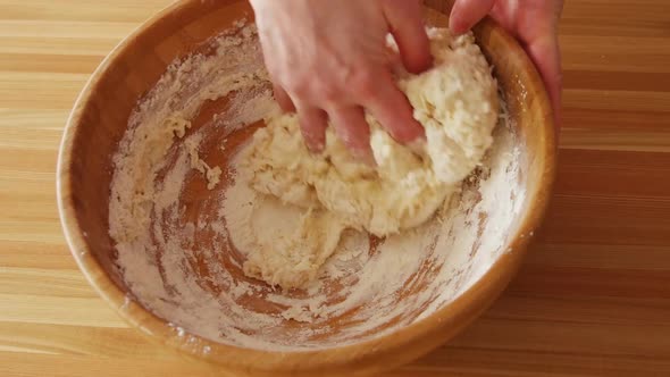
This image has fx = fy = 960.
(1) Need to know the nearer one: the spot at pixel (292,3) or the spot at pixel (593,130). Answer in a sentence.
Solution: Comparing the spot at pixel (292,3) and the spot at pixel (593,130), the smaller distance from the camera belongs to the spot at pixel (292,3).
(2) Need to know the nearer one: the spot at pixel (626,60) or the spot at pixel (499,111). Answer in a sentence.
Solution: Comparing the spot at pixel (626,60) and the spot at pixel (499,111), the smaller distance from the camera belongs to the spot at pixel (499,111).
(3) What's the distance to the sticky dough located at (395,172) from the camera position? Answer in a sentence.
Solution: In camera coordinates, the sticky dough located at (395,172) has a depth of 57.8 centimeters.
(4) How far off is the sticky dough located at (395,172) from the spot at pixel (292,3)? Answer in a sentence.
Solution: The straight-line distance between the spot at pixel (292,3) and the sticky dough located at (395,172) is 12.0 centimeters.
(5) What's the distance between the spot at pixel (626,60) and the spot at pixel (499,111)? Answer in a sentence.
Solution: Taking depth into account, the spot at pixel (626,60) and the spot at pixel (499,111) are 14.6 centimeters apart.
